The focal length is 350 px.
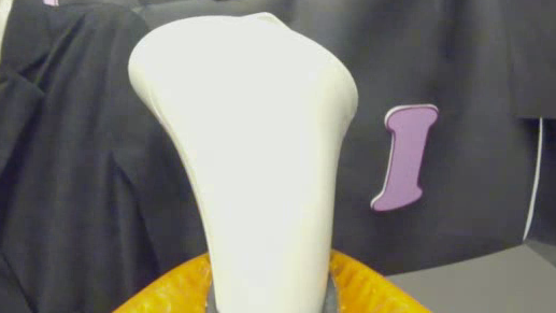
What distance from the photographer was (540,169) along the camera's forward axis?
2.347ft

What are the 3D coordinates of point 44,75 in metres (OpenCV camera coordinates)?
(-0.228, -0.084, 0.281)

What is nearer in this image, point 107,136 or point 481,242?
point 107,136

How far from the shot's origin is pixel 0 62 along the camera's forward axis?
266mm

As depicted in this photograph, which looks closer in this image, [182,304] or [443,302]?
[182,304]

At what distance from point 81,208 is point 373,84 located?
2.044 feet

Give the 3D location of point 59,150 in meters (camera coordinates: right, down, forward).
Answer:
(-0.206, -0.002, 0.288)

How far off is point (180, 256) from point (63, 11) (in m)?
0.326

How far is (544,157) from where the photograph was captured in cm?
69.2

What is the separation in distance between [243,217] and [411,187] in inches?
30.31

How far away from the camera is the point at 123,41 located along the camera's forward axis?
0.298 meters

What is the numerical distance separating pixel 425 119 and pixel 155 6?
67.3 centimetres

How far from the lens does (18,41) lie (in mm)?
271

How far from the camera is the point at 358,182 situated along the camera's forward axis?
2.563 feet

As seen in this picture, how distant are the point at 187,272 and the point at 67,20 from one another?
32.9 centimetres

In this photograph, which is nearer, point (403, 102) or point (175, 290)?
point (175, 290)

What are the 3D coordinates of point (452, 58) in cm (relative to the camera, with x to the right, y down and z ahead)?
(40.7, -25.1, 71.8)

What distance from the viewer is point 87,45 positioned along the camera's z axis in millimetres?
292

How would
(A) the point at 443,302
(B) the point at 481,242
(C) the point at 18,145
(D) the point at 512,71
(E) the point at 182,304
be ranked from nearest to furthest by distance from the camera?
(E) the point at 182,304 → (C) the point at 18,145 → (A) the point at 443,302 → (D) the point at 512,71 → (B) the point at 481,242

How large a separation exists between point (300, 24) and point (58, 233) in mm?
625

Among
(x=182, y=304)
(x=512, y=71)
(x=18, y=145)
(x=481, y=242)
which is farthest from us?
(x=481, y=242)

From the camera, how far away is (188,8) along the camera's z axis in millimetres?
672

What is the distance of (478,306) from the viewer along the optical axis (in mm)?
413
